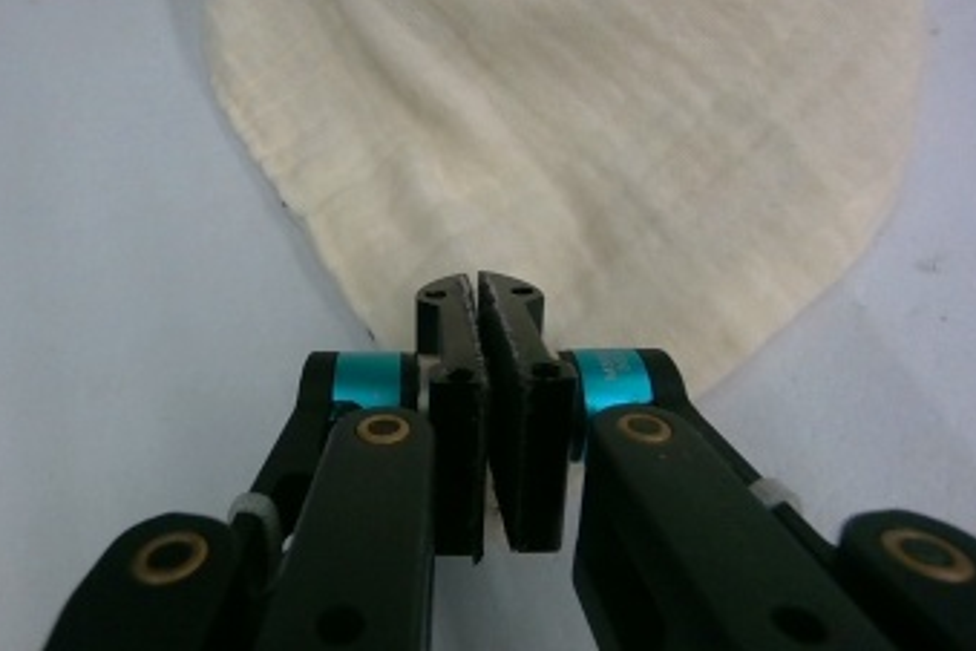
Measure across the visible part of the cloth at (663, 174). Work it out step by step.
True size ≈ 12.6 cm
Opposite edges: (269, 174), (899, 174)
Size in the image = 899 - 269 = 630 px
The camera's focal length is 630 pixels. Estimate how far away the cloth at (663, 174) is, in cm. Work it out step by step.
Distance = focal length · true size / size in the image = 630 · 12.6 / 630 = 12.6 cm
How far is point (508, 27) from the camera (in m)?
0.14
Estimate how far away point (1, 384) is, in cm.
12.2
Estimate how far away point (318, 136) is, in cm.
13.9
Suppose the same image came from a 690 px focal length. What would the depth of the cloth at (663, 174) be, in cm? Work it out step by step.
Distance = focal length · true size / size in the image = 690 · 12.6 / 630 = 13.8 cm
